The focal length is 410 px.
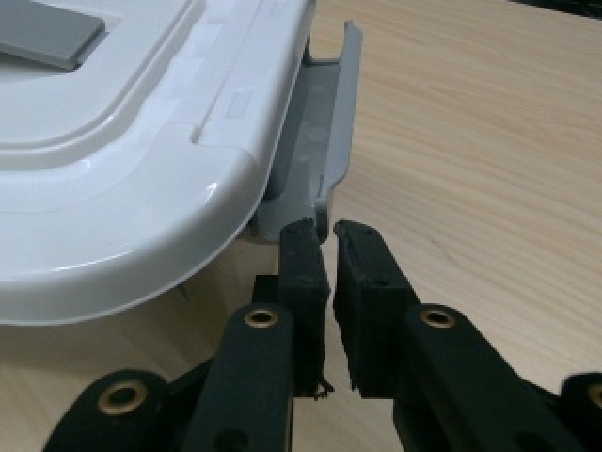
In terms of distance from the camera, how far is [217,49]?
5.16 inches

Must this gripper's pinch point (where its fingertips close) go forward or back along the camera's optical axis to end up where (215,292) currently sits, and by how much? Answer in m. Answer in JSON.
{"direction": "forward", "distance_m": 0.104}

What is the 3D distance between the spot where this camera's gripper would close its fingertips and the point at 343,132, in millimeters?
44

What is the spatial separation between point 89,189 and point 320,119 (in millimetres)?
96

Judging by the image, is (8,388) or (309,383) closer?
(309,383)

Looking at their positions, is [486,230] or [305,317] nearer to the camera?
[305,317]

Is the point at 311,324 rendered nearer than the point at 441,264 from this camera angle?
Yes

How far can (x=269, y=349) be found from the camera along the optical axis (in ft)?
0.206

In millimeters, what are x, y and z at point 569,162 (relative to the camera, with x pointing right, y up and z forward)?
(169, 40, 260)

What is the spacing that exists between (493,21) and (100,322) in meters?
0.405

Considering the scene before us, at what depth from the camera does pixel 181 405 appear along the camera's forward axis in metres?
0.063

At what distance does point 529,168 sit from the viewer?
0.851ft

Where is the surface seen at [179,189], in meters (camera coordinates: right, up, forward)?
(-0.024, 0.007, 0.081)

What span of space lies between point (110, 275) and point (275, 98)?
6.1 cm

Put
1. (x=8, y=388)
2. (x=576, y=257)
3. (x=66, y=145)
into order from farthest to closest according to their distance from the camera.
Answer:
(x=576, y=257) > (x=8, y=388) > (x=66, y=145)

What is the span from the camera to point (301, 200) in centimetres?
12.4

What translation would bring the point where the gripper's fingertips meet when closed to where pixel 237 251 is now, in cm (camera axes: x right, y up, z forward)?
(-4.2, -0.8, 11.9)

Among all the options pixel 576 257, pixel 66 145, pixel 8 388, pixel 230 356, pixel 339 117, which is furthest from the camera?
pixel 576 257

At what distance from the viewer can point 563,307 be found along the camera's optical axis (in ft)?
0.658

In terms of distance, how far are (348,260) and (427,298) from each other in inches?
5.30

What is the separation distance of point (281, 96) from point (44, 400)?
18.0 cm

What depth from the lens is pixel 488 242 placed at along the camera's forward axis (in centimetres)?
22.7

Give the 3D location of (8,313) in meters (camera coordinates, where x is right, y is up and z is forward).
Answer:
(-0.053, -0.016, 0.073)

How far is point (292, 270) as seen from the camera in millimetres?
82

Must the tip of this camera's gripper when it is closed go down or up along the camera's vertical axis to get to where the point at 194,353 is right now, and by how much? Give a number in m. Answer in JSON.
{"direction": "down", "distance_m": 0.055}

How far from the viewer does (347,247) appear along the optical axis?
0.093 meters

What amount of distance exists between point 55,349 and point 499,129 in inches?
11.91
